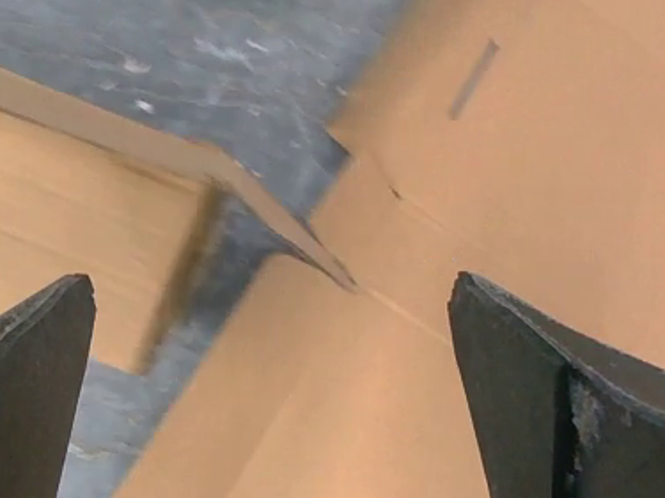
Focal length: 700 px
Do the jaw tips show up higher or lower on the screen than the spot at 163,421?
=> higher
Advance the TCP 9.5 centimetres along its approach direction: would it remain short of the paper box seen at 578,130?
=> yes
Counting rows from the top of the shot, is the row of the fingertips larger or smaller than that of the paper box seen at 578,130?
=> larger
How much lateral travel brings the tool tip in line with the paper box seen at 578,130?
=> 19.6 centimetres to the right
